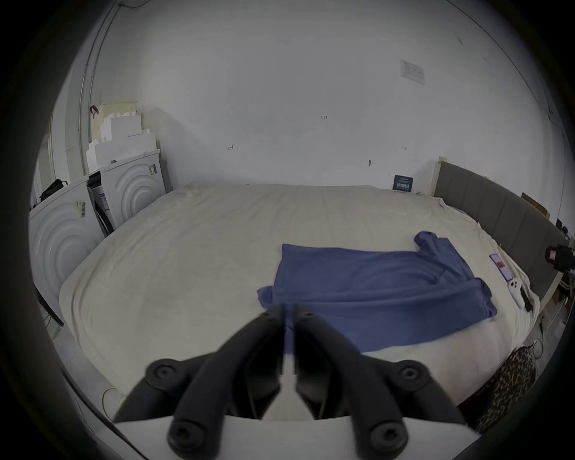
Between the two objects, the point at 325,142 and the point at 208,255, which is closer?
the point at 208,255

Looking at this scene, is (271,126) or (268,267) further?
(271,126)

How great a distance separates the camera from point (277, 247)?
49.0 centimetres

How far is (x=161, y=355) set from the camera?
0.20 meters

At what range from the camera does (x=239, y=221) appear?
0.62m

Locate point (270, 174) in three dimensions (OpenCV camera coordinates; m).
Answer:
(-0.122, -0.394, 1.142)

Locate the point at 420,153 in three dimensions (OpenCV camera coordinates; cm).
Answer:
(98.8, -57.9, 93.2)

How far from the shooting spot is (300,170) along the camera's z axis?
1.11 meters

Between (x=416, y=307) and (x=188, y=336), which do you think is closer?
(x=188, y=336)

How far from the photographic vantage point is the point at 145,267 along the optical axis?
0.39 meters

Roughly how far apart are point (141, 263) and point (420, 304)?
0.79 metres

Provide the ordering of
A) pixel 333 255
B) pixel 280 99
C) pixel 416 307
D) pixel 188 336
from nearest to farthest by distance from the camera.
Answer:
pixel 188 336
pixel 416 307
pixel 333 255
pixel 280 99

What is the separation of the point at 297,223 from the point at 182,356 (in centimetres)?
52.2

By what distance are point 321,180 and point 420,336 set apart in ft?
3.50

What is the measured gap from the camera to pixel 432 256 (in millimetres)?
400

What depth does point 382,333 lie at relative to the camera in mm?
255

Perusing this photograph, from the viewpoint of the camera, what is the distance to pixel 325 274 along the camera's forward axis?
39.5 centimetres

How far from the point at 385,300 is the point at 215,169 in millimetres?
1287

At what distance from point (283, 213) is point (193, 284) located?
0.43 meters

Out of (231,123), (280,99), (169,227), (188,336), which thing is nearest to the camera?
(188,336)

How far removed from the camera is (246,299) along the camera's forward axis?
13.16 inches

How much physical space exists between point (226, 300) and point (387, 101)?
1.38 meters

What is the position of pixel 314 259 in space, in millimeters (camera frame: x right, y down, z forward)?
(70, 77, 440)
